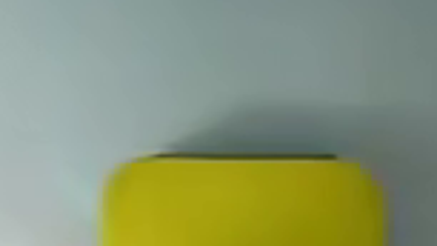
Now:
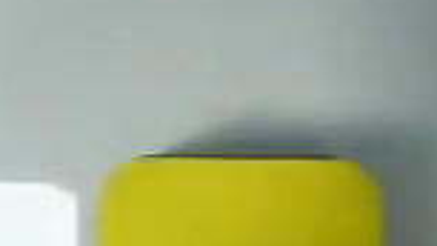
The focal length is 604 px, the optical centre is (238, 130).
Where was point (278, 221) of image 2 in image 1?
moved
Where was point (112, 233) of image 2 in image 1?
moved
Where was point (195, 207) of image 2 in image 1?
moved
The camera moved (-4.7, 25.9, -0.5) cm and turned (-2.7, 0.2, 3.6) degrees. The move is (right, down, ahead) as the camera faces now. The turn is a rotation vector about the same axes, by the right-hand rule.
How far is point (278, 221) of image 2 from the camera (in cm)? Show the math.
Same point in image 1: it moved, so can't triangulate
Depth by eye ≈ 9.4 cm
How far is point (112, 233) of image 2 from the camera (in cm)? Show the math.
Same point in image 1: it moved, so can't triangulate
Depth by eye ≈ 9.4 cm
